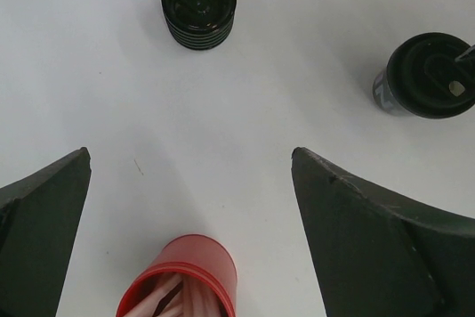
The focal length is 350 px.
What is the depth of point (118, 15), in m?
0.51
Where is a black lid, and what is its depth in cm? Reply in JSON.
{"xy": [432, 85], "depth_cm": 34.1}
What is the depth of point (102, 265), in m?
0.45
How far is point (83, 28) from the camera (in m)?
0.51
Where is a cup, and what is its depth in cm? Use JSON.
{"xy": [195, 256], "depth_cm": 34.9}
